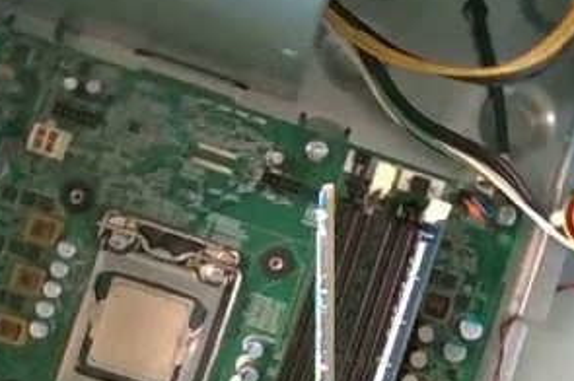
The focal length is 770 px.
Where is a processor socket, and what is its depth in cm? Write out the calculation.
Pixel: (162, 286)
Edge pixels: (80, 310), (217, 349)
Apparent size = √((217 − 80)² + (349 − 310)²) = 142 px
Real size ≈ 5.0 cm
Distance = focal length × real size ÷ apparent size = 770 × 5.0 ÷ 142 = 27.1 cm
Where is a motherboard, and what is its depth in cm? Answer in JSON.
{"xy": [45, 341], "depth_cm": 27.3}
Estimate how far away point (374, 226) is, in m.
0.272
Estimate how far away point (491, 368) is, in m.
0.288
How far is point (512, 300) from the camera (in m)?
0.290
